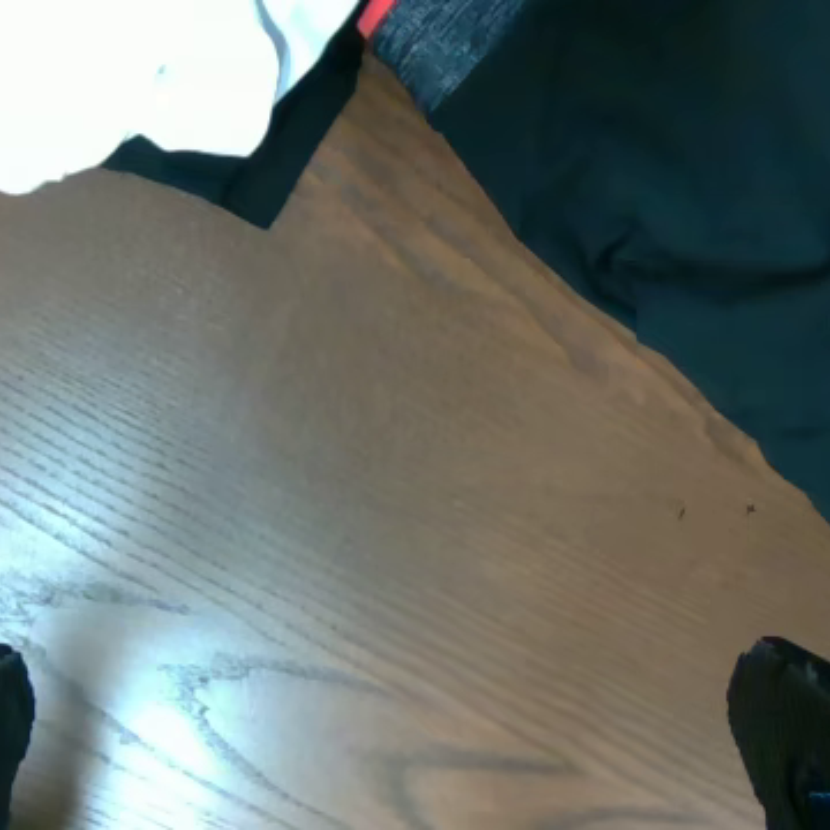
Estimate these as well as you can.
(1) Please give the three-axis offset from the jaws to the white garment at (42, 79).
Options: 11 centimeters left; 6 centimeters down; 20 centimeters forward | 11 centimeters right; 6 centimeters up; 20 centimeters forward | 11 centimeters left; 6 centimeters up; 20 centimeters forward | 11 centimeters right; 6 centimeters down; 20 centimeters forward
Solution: 11 centimeters left; 6 centimeters up; 20 centimeters forward
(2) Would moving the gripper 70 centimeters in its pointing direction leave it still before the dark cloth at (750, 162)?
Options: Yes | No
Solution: No
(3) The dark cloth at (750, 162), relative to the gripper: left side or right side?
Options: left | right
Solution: right
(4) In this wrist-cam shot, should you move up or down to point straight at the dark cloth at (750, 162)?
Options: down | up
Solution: up
